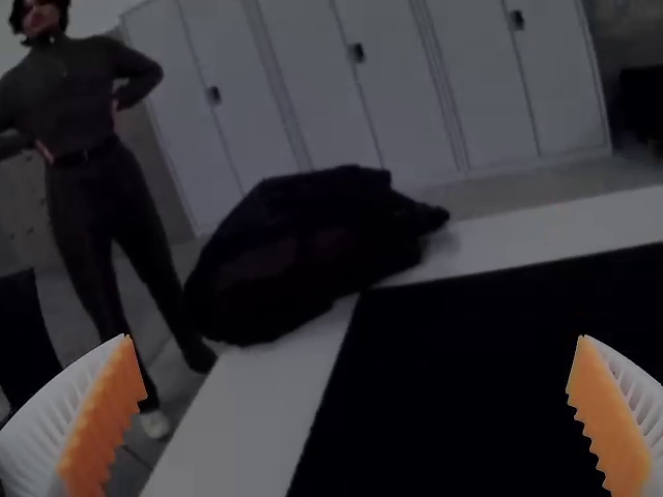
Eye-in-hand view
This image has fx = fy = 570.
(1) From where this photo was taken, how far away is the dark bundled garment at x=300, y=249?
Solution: 3 feet
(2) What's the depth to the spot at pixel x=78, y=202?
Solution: 5 feet
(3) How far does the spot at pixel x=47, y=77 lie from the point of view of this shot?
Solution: 5 feet
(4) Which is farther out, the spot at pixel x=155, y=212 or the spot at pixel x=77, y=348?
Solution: the spot at pixel x=77, y=348
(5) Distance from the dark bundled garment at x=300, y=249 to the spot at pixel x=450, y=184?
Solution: 9 feet
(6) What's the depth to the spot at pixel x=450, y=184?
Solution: 12 feet
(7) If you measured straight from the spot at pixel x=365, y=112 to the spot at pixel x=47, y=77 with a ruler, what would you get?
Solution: 7 feet
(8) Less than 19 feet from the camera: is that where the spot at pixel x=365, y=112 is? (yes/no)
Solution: yes
